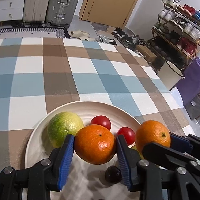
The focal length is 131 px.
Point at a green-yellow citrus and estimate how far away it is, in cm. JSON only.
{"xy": [65, 126], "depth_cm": 14.7}
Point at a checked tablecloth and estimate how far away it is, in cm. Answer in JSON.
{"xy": [14, 78], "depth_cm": 22.2}
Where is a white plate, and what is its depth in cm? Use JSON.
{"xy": [35, 147], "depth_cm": 14.6}
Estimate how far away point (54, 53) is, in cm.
31.0
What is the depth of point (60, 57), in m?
0.307
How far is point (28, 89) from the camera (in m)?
0.218
